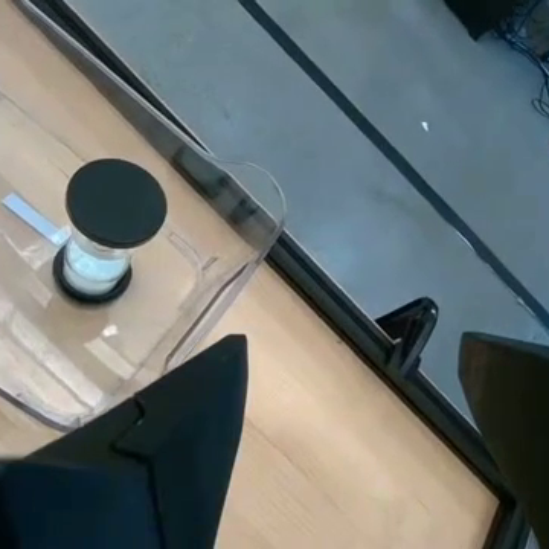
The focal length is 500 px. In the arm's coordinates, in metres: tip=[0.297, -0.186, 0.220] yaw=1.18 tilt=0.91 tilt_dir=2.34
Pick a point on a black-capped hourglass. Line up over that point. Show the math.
Black-capped hourglass: pixel (110, 229)
Where the gripper would land: (151, 453)
Offset right in the image ≈ -0.052 m
Offset up in the image ≈ 0.089 m
Image right, in the arm's axes = (cos(yaw), sin(yaw)) = (cos(1.18), sin(1.18)) = (0.381, 0.925)
Image up, in the arm's axes = (-sin(yaw), cos(yaw)) = (-0.925, 0.381)
Move = offset right × image right + offset up × image up = -0.052 × (0.381, 0.925) + 0.089 × (-0.925, 0.381) = (-0.102, -0.014) m
Goal = tip + move = (0.297, -0.186) + (-0.102, -0.014) = (0.195, -0.200) m
Distance to move = √((-0.102)² + (-0.014)²) = 0.103 m
Lined up to begin with (within 0.02 m)? 0.103 ≥ 0.02, so no
